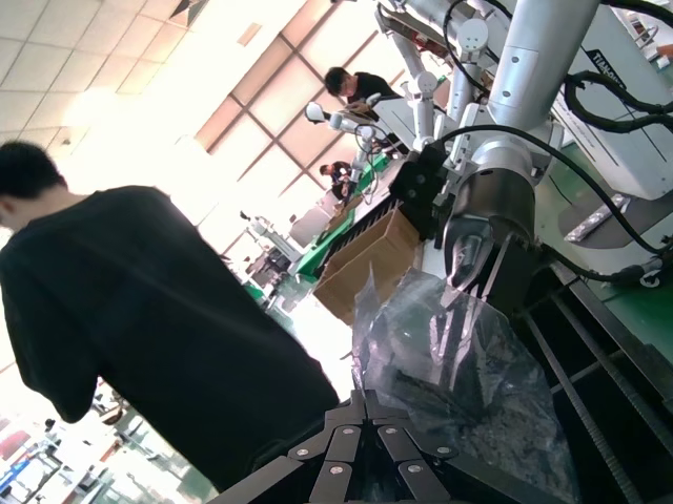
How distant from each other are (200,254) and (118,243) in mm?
191

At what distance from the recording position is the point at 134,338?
2.911 feet

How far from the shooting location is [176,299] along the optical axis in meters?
0.945

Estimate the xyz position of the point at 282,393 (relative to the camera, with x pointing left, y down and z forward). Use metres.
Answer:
(0.121, 0.333, 0.958)

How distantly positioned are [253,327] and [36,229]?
519mm

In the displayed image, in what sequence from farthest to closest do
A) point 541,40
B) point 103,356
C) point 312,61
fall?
1. point 312,61
2. point 103,356
3. point 541,40

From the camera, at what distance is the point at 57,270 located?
859 mm

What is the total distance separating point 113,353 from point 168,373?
0.124 metres

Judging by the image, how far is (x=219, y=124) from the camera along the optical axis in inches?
269.68

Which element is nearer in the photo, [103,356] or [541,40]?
[541,40]

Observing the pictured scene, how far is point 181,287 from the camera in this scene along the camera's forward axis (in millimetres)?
968

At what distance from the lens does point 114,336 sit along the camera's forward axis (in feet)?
2.873

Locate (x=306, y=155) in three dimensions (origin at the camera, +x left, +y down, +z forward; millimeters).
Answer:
(478, -1604, 7032)

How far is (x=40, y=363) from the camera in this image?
838mm

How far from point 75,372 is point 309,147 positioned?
646.3 centimetres

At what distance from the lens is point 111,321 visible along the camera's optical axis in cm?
87.8

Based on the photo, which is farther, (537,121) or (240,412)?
(240,412)

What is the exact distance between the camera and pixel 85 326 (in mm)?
864

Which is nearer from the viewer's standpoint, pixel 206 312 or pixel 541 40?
pixel 541 40

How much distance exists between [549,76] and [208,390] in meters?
0.850

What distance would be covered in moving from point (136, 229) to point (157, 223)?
2.08 inches

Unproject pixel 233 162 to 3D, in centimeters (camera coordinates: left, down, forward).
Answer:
(171.7, -150.2, 704.0)

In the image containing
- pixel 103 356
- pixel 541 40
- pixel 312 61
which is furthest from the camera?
pixel 312 61
